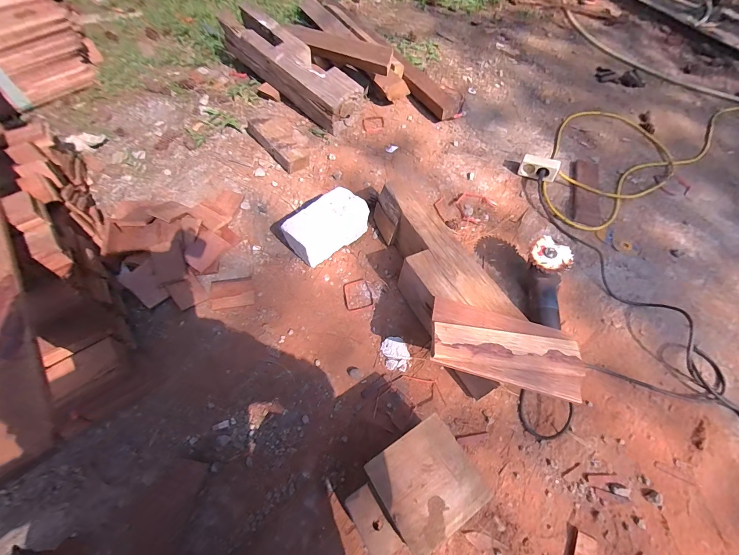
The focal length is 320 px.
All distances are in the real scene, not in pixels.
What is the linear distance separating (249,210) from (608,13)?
7.366 feet

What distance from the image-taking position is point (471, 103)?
4.167ft

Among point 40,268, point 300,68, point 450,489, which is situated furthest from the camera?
point 300,68

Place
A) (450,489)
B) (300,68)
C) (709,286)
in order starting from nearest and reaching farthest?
(450,489) < (709,286) < (300,68)

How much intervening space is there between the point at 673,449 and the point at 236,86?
5.738 feet

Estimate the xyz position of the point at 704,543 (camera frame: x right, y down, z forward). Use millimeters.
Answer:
(586, 466, 568)

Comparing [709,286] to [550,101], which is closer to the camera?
[709,286]

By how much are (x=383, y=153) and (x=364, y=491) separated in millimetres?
942

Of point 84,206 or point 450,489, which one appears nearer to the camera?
point 450,489

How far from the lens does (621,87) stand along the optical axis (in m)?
1.371

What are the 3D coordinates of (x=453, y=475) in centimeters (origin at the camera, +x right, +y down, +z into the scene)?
(12.5, 29.6, 48.6)

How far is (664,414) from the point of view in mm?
667

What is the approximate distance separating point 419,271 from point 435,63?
116.6 cm

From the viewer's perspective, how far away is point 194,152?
1087mm

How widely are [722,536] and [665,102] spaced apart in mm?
1522

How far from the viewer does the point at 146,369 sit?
0.657 metres

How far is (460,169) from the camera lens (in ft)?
3.420

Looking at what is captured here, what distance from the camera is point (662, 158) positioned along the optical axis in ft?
3.666

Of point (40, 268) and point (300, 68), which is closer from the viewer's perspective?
point (40, 268)

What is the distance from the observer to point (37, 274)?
554 millimetres

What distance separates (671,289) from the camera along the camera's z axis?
2.663 ft

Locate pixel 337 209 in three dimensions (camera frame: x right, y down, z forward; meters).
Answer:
(-0.079, -0.166, 0.795)

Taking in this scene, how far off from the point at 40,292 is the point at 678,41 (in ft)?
8.658
